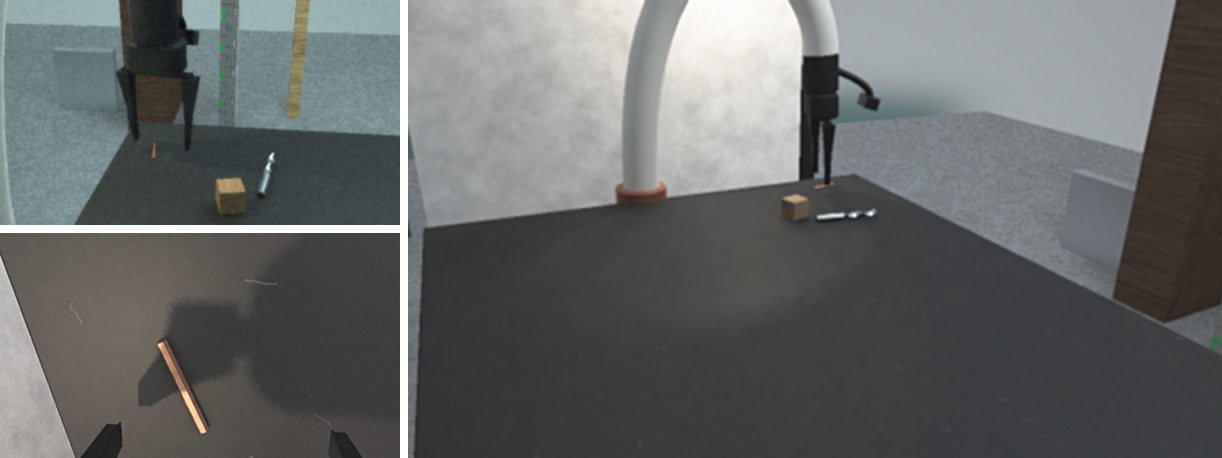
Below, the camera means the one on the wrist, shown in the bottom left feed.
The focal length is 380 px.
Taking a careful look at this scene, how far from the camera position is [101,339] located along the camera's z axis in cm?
16.6

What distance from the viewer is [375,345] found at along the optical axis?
0.514 ft

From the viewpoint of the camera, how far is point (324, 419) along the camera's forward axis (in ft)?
0.556

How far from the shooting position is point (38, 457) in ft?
2.057

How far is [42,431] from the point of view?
0.652m

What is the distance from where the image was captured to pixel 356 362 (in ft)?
0.524

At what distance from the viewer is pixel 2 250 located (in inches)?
6.18

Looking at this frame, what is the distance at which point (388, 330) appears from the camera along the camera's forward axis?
0.506 feet
